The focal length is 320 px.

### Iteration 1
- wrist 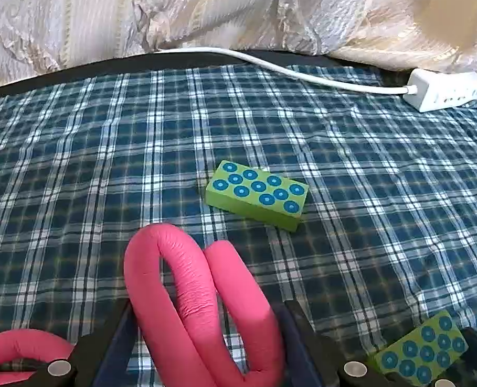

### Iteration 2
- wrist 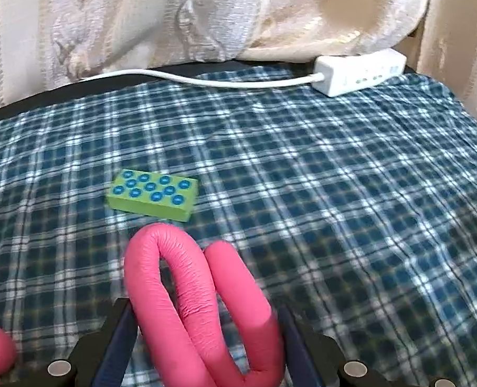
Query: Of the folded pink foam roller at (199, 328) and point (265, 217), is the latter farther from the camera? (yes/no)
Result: yes
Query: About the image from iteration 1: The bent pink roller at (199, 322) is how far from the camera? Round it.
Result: 0.10 meters
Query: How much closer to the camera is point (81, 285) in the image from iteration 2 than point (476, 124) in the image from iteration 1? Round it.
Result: 0.15 meters
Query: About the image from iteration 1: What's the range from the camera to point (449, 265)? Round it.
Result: 0.19 meters
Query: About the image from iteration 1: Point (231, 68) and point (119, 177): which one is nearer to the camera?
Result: point (119, 177)
